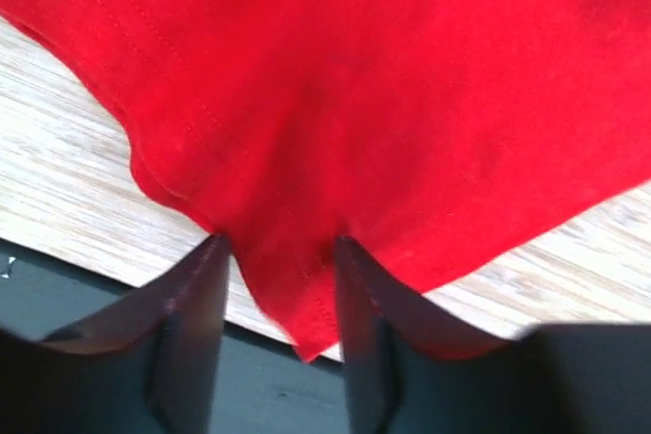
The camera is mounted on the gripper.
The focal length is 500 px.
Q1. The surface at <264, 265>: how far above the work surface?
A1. approx. 0.0 cm

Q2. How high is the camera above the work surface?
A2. approx. 13.4 cm

